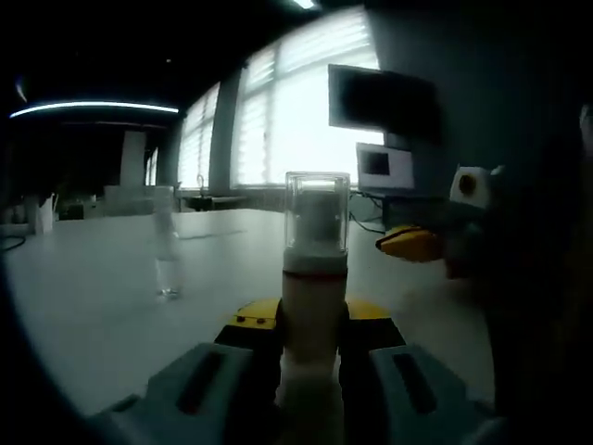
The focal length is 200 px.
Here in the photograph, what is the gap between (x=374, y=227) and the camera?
0.721 meters

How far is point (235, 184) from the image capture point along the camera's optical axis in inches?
86.84

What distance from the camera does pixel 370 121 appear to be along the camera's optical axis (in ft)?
2.660

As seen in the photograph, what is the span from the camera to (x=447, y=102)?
704 millimetres

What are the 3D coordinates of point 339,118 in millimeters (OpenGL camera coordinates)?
(178, 474, -819)

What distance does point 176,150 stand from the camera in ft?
11.240

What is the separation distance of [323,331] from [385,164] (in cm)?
97.4

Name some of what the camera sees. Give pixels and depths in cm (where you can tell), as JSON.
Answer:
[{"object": "monitor", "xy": [382, 96], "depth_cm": 77.1}, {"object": "clear cover", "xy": [316, 211]}, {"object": "pale pump bottle", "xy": [313, 306], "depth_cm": 8.6}, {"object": "clear glass", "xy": [167, 242]}]

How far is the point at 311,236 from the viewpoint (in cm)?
8.5

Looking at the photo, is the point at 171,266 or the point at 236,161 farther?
the point at 236,161

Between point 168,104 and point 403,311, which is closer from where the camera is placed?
point 403,311

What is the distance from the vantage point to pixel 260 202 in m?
1.937

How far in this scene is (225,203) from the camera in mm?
1934

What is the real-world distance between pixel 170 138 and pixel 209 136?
2.163 m

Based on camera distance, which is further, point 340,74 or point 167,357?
point 340,74

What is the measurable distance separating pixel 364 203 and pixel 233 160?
170.4 centimetres

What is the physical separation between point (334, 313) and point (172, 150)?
4837 mm

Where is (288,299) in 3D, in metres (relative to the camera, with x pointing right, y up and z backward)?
(-0.006, -0.039, -0.089)
